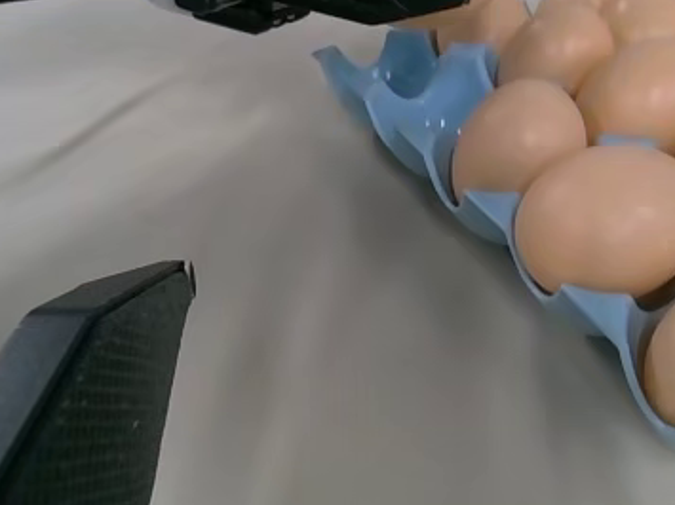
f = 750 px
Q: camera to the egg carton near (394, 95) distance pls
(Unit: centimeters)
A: About 29.4 cm.
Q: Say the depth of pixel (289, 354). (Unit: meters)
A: About 0.222 m.
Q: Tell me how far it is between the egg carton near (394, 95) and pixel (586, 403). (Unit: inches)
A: About 5.8 in.
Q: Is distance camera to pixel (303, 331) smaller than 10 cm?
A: No.
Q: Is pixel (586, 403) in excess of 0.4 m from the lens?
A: No.
